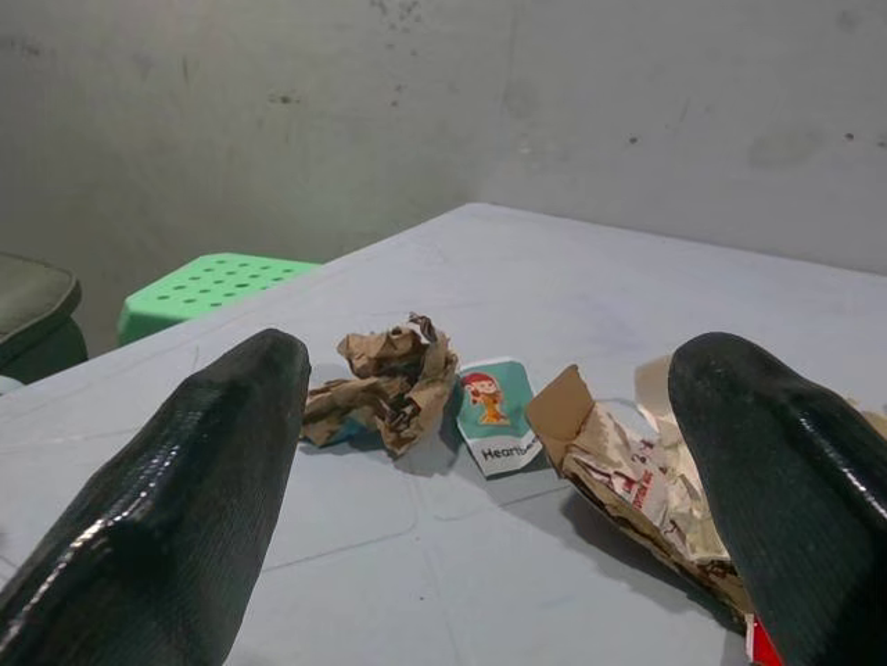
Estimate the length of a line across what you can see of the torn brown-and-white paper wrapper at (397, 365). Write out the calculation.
Physical size ≈ 7.2 cm
Opposite edges: (356, 434), (427, 318)
Apparent size = √((427 − 356)² + (434 − 318)²) = 136 px
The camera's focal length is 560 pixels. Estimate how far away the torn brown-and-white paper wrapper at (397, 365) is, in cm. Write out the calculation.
Depth = focal length × physical size / apparent size = 560 × 7.2 / 136 = 29.6 cm
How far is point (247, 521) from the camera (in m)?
0.073
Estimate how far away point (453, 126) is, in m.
0.860
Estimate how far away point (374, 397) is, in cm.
29.2
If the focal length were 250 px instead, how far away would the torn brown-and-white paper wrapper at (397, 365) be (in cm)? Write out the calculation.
Depth = focal length × physical size / apparent size = 250 × 7.2 / 136 = 13.2 cm
